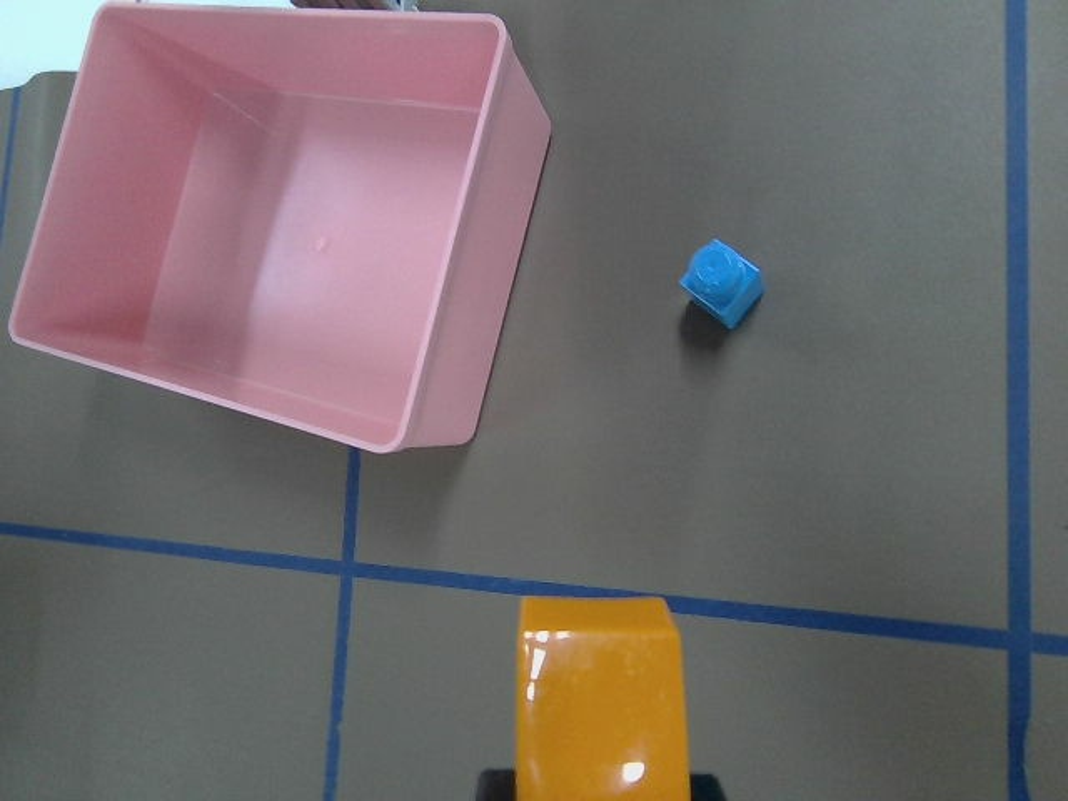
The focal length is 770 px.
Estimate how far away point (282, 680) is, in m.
0.527
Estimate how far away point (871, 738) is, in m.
0.397
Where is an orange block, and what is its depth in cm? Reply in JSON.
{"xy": [599, 695], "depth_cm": 14.2}
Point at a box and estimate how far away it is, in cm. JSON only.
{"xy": [484, 219], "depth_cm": 43.5}
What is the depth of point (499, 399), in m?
0.495
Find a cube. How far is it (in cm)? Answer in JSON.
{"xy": [723, 281], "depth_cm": 39.9}
